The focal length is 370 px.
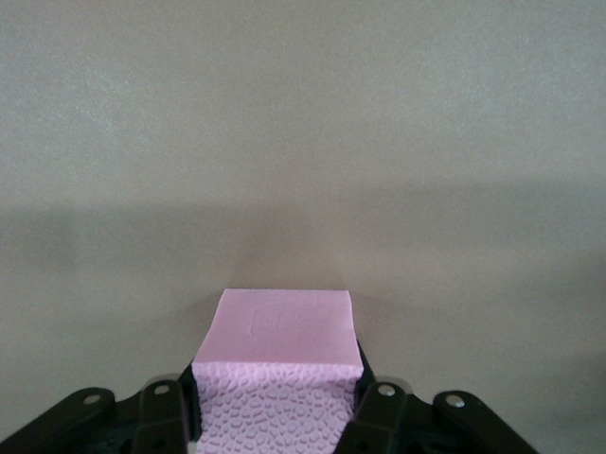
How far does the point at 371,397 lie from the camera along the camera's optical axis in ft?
0.366

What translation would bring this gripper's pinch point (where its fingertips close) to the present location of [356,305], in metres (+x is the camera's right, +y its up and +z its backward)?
(0.035, 0.027, -0.013)

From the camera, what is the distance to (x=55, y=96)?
0.160m

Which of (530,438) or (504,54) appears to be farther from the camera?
(530,438)

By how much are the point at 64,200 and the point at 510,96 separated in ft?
0.674

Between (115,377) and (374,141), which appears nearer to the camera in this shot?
(374,141)

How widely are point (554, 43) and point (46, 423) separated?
0.733 ft

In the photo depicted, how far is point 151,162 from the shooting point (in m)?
0.165

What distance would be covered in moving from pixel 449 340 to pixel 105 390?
14.8cm

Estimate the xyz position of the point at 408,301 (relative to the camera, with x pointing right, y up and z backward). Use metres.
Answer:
(0.049, -0.034, -0.176)

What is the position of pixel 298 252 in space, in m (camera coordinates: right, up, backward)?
(-0.003, -0.010, -0.172)

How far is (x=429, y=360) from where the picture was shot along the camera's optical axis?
0.181 meters

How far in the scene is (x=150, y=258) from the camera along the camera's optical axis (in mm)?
174

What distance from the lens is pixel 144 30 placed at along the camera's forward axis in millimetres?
154

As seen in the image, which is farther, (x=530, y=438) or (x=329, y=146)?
(x=530, y=438)

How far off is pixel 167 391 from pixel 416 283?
116 millimetres

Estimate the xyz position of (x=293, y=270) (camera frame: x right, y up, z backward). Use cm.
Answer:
(-0.6, -1.8, -17.4)

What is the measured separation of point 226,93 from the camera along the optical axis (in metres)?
0.159

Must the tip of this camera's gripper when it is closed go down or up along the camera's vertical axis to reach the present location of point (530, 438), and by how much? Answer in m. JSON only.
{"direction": "down", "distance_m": 0.046}

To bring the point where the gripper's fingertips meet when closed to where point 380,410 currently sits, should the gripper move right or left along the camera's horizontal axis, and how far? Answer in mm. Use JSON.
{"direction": "right", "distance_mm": 32}

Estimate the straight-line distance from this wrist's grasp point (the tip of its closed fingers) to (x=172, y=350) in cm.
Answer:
6.0

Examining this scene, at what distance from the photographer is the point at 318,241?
0.171m

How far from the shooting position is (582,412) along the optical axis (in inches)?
7.36

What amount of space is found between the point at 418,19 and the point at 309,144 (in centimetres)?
6.8

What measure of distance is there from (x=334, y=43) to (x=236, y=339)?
126mm
